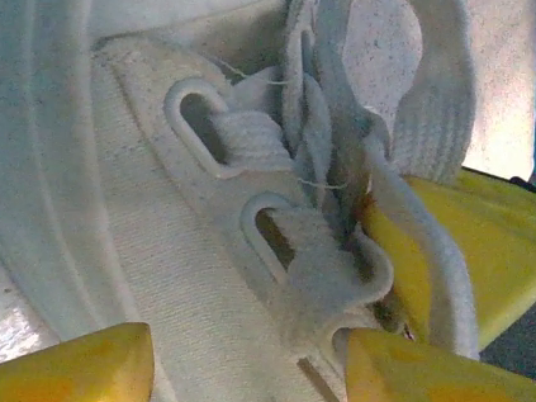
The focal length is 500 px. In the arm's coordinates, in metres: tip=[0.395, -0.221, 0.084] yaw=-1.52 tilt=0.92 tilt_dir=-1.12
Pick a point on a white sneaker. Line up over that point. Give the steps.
White sneaker: pixel (138, 184)
Where the gripper would land: (147, 309)
Gap right in the picture ≈ -0.003 m
Gap up in the picture ≈ 0.029 m
Picture right, in the arm's axes = (cos(yaw), sin(yaw)) = (cos(-1.52), sin(-1.52)) = (0.051, -0.999)
Picture up, in the arm's axes = (-sin(yaw), cos(yaw)) = (0.999, 0.051)
Move = gap right * picture right + gap up * picture up = -0.003 * (0.051, -0.999) + 0.029 * (0.999, 0.051) = (0.029, 0.004) m
Target = tip + move = (0.395, -0.221) + (0.029, 0.004) = (0.424, -0.217) m
Distance to move = sqrt(0.029^2 + 0.004^2) = 0.029 m
Lined up to begin with (within 0.02 m)? 0.029 >= 0.02, so no
